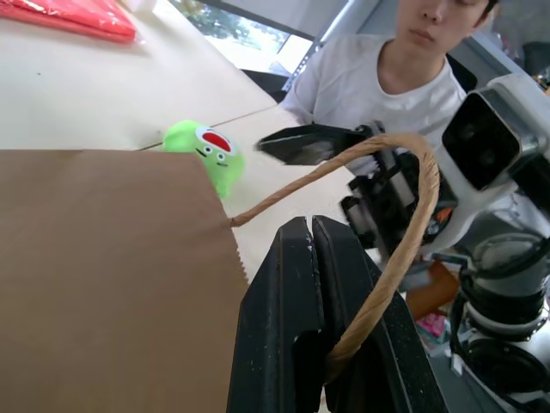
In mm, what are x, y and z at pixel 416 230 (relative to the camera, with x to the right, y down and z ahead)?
(30, 5, 71)

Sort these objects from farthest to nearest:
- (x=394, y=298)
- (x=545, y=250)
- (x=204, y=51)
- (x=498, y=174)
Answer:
(x=204, y=51) > (x=545, y=250) > (x=498, y=174) > (x=394, y=298)

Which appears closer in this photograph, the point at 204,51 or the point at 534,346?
the point at 534,346

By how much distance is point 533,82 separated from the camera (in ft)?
0.518

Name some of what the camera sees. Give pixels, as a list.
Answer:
- green plush toy [204, 153]

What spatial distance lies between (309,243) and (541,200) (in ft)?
0.476

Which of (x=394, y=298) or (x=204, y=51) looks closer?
(x=394, y=298)

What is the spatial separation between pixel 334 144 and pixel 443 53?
0.641 m

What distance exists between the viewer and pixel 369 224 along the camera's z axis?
205mm

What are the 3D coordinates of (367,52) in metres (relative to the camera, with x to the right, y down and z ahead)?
(0.214, -0.357, 0.778)

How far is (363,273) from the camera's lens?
6.7 cm

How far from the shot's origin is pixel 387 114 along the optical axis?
780 millimetres

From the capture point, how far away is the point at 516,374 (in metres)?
0.305

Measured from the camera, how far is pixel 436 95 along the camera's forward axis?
0.739 m

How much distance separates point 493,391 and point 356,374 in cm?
35.1

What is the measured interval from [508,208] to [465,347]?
164mm

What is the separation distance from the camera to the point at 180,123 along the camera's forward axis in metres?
0.372

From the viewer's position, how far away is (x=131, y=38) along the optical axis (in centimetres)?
47.8
